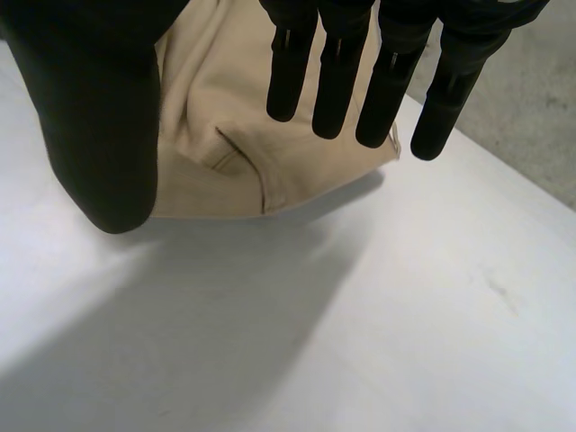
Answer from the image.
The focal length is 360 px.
[request] Depth estimate for the point at (312,209), please. Measure in cm. No need to be exact. Just the number.
[reply] 36
[request] What's the distance to the point at (528,95) from the camera position? Measure in cm. No need to be exact. Just the number.
[reply] 54
[request] What is the direct line distance between the point at (538,39) and the point at (266,221)? Measure in cm. No need to be exact. Just the number.
[reply] 49
